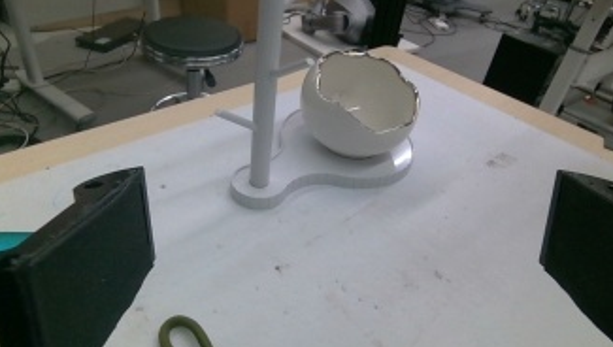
Along the viewing direction, how far away is the surface at [83, 51]?
81.6 inches
Depth check: which is nearer the camera, the surface at [148, 53] or the surface at [234, 180]?
the surface at [234, 180]
Along the camera's viewing axis, how much farther is the surface at [495, 157] than the surface at [364, 180]?
3.6 inches
how far is the surface at [83, 51] from the surface at [148, 53] in real life
44.8 inches
What's the distance from my viewpoint to the surface at [414, 121]?
17.8 inches
